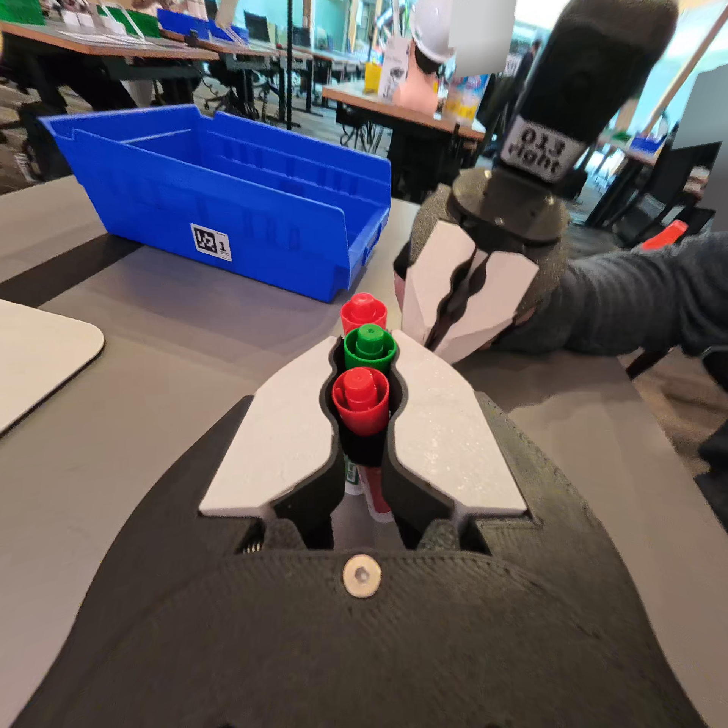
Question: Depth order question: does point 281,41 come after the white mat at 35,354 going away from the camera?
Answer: yes

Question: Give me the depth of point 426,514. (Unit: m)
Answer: 0.067 metres

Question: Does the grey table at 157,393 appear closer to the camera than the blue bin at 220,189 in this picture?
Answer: yes

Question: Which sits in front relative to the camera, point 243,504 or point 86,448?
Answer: point 243,504

